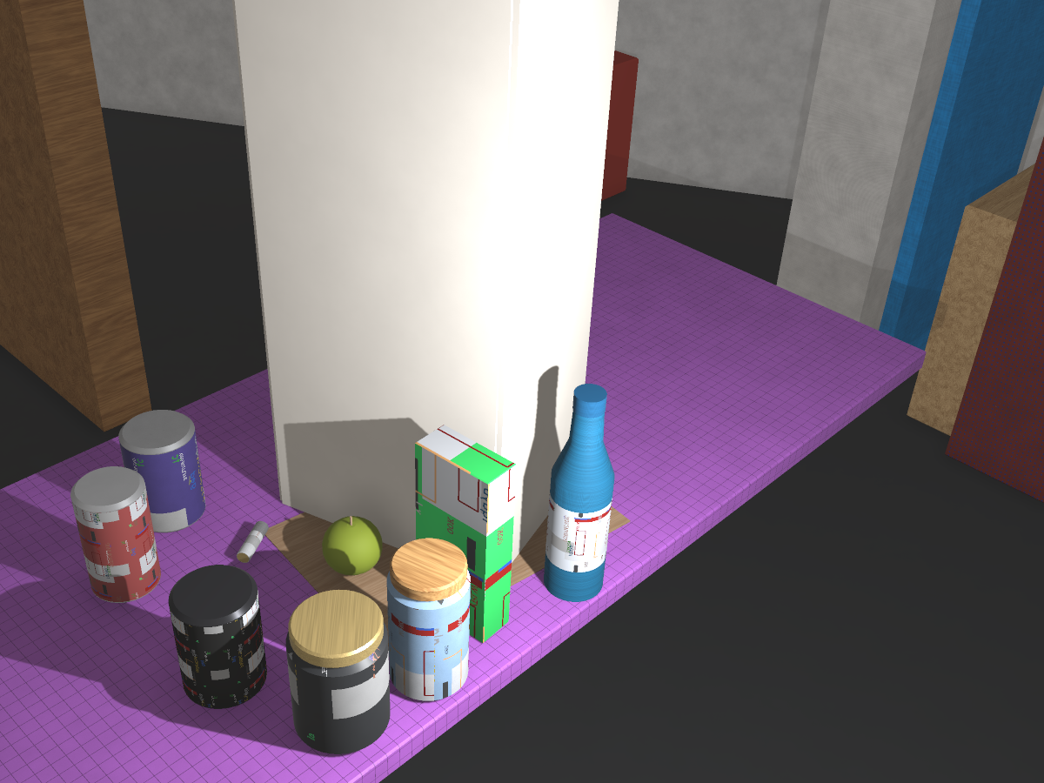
farther item, the spot at pixel (615, 761) vs the spot at pixel (292, 416) = the spot at pixel (615, 761)
distance camera to the box seen at (470, 517) = 103.9 centimeters
the jar seen at (428, 619) depth estimate = 98.8 centimeters
camera range to the can seen at (117, 533) = 108.4 centimeters
the spot at pixel (463, 486) distance to camera = 102.6 centimeters
range to the spot at pixel (409, 506) = 117.5 centimeters
